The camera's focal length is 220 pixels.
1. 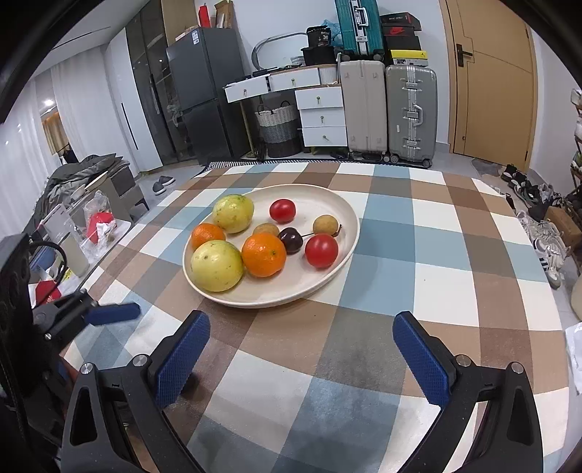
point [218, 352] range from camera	166 mm
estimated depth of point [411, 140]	1249 mm
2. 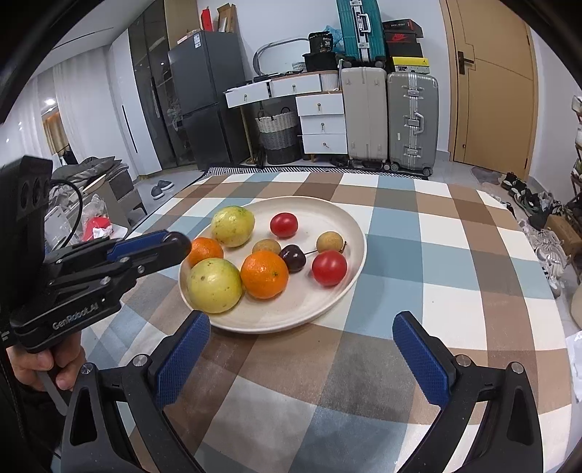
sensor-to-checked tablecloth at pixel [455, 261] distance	203 mm
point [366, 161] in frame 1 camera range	1474 mm
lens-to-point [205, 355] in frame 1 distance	163 mm
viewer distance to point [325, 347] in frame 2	161 mm
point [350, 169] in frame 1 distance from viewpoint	379 mm
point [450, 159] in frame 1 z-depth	1440 mm
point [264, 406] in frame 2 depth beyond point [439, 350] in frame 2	59 mm
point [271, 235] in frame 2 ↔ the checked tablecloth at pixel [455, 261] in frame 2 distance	218 mm
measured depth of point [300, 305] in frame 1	192 mm
